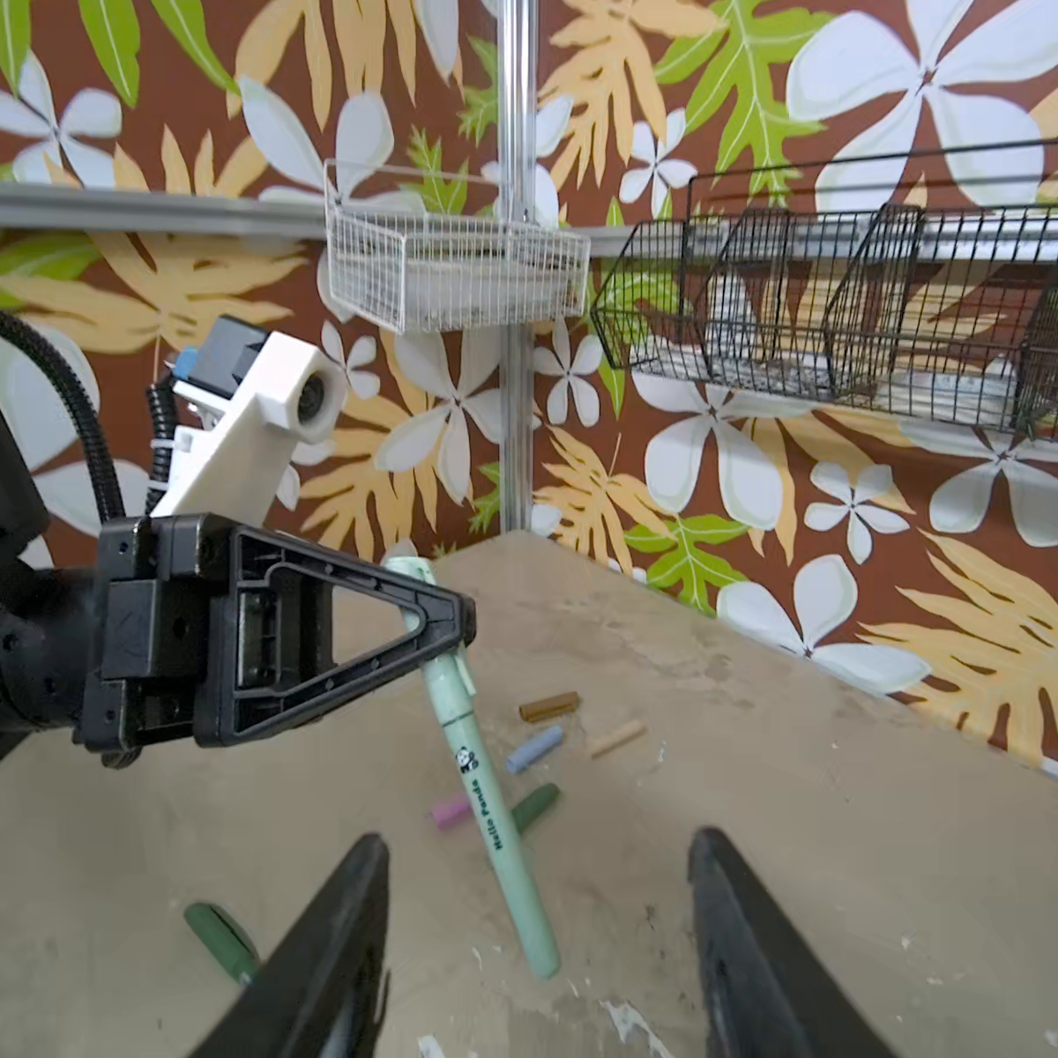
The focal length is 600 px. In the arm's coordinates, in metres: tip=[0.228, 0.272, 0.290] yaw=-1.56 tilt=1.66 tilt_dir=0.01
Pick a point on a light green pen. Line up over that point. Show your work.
Light green pen: pixel (493, 804)
Going straight down, the gripper lands: below the image
Gap right in the image ≈ -0.011 m
Gap up in the image ≈ 0.083 m
Image right, in the arm's axes = (cos(yaw), sin(yaw)) = (cos(-1.56), sin(-1.56)) = (0.011, -1.000)
Image up, in the arm's axes = (-sin(yaw), cos(yaw)) = (1.000, 0.011)
Move = gap right × image right + gap up × image up = -0.011 × (0.011, -1.000) + 0.083 × (1.000, 0.011) = (0.083, 0.012) m
New position = tip + move = (0.228, 0.272) + (0.083, 0.012) = (0.311, 0.284) m
Distance to move = √(0.083² + 0.012²) = 0.084 m
Already lined up (within 0.02 m)? 0.084 ≥ 0.02, so no
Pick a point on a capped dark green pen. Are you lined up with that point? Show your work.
Capped dark green pen: pixel (224, 941)
Going straight down, the gripper lands: below the image
Gap right in the image ≈ -0.180 m
Gap up in the image ≈ 0.179 m
Image right, in the arm's axes = (cos(yaw), sin(yaw)) = (cos(-1.56), sin(-1.56)) = (0.011, -1.000)
Image up, in the arm's axes = (-sin(yaw), cos(yaw)) = (1.000, 0.011)
Move = gap right × image right + gap up × image up = -0.180 × (0.011, -1.000) + 0.179 × (1.000, 0.011) = (0.177, 0.182) m
New position = tip + move = (0.228, 0.272) + (0.177, 0.182) = (0.405, 0.454) m
Distance to move = √(0.177² + 0.182²) = 0.254 m
Lined up (within 0.02 m)? 0.254 ≥ 0.02, so no
